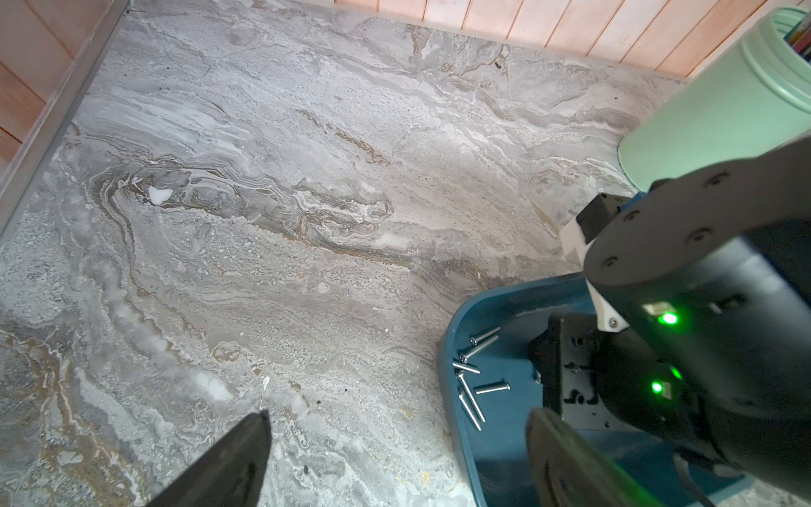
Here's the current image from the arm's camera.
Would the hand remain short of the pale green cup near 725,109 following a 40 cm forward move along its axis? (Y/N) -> N
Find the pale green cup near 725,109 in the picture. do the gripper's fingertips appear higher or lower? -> In the picture, the gripper's fingertips appear lower than the pale green cup near 725,109.
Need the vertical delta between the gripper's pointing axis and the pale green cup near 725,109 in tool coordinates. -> Just 8 cm up.
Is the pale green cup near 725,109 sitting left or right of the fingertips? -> Easy: right.
